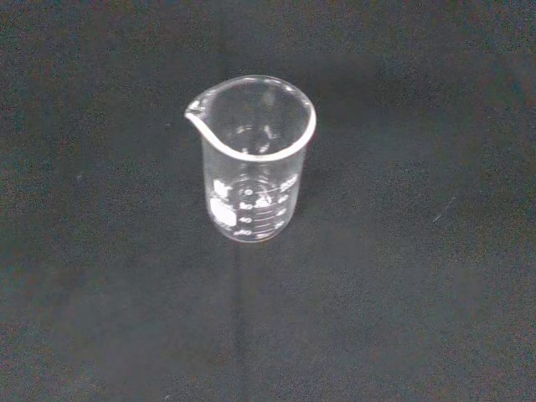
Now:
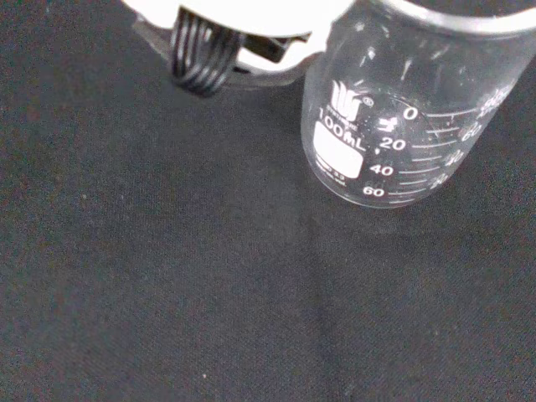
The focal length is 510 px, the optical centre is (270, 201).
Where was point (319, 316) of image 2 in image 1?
[246, 355]
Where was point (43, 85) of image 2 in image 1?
[80, 222]
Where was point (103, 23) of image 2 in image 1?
[114, 174]
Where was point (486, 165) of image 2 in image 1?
[368, 241]
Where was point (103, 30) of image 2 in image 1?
[114, 179]
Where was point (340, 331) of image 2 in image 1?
[258, 363]
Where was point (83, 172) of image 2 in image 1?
[104, 277]
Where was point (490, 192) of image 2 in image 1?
[369, 260]
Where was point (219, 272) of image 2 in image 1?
[185, 332]
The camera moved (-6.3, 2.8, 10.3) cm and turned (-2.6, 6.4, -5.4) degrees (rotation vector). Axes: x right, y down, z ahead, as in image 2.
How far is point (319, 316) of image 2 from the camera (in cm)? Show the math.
In image 1: (246, 355)
Lens distortion: small
Corrected for the turn = (246, 355) rotated by (2.6, -6.4, 5.4) degrees = (176, 326)
Shift in x = 176 − 319 = -143 px
Pixels from centre = 176 − 270 = -94 px
Depth = (focal length × move right − pixels from centre × move ahead) / shift = (510 × (-6.3) − (-94) × 10.3) / (-143) = (-3213 − (-968.2)) / (-143) = -2244.8 / (-143) = 15.7 cm
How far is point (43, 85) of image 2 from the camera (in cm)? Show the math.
In image 1: (80, 222)
Lens distortion: small
Corrected for the turn = (80, 222) rotated by (2.6, -6.4, 5.4) degrees = (12, 178)
Shift in y = 178 − 85 = 93 px
Pixels from centre = 178 − 201 = -23 px
Depth = (focal length × move down − pixels from centre × move ahead) / shift = (510 × 2.8 − (-23) × 10.3) / 93 = (1428 − (-236.9)) / 93 = 1664.9 / 93 = 17.9 cm
